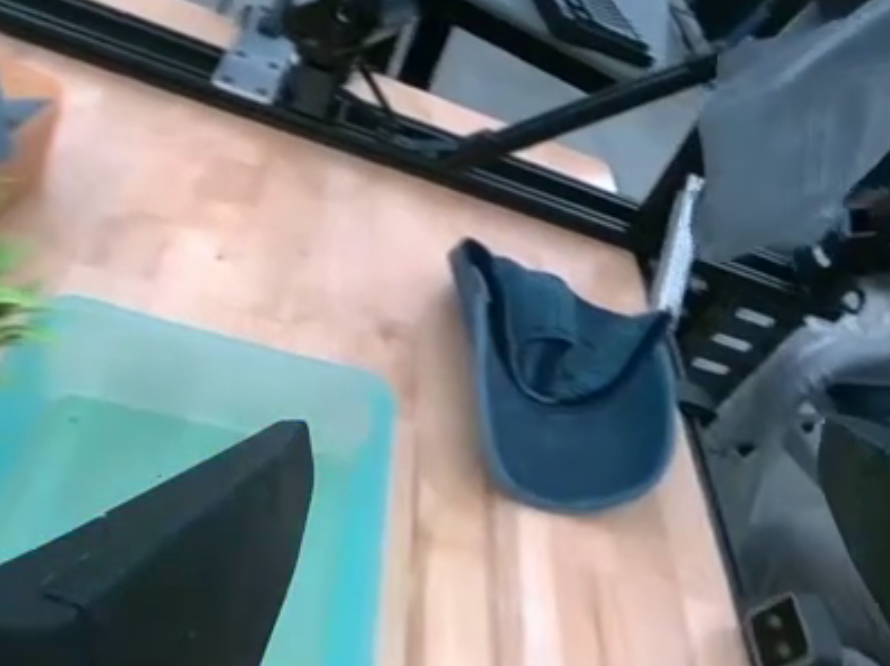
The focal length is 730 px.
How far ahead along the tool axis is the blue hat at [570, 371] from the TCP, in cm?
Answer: 40.9cm
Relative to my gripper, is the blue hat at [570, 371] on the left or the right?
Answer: right
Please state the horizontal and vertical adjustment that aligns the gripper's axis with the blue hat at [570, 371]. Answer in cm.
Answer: right 5.0cm / down 17.4cm
